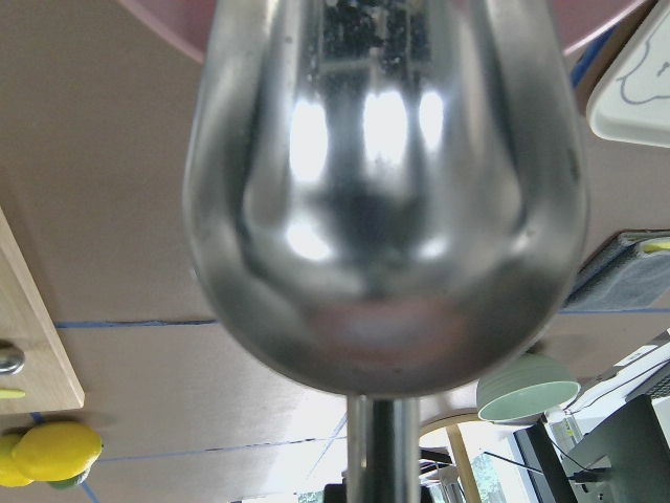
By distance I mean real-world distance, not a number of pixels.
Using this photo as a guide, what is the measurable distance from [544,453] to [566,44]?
1.043 metres

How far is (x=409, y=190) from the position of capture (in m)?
0.106

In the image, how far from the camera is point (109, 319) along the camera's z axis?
419 millimetres

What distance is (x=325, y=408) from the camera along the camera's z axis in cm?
68.8

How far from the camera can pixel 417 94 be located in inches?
4.18

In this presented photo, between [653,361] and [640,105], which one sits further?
[653,361]

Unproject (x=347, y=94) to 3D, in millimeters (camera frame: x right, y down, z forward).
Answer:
(2, -33, 104)

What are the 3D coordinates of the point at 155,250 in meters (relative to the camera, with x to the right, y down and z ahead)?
(-0.134, 0.001, 0.358)

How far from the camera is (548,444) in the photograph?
1.014 meters

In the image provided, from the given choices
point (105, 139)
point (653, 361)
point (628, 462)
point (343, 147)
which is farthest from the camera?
point (653, 361)

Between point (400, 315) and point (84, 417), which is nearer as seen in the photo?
point (400, 315)

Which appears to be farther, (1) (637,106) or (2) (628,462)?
(2) (628,462)

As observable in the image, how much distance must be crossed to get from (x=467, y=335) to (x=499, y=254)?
0.020 meters

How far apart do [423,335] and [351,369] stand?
1.8cm

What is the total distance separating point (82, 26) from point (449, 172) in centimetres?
20.3

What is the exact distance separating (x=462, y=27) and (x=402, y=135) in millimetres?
29

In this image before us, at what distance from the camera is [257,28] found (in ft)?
0.351

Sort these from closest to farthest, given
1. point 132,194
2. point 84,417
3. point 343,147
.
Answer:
point 343,147 < point 132,194 < point 84,417

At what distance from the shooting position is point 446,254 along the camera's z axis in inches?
4.26

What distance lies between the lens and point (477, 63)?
11.1cm

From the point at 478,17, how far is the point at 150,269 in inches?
12.78

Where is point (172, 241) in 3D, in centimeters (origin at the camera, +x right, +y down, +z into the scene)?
(-12.0, -0.6, 35.3)

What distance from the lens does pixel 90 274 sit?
14.46 inches
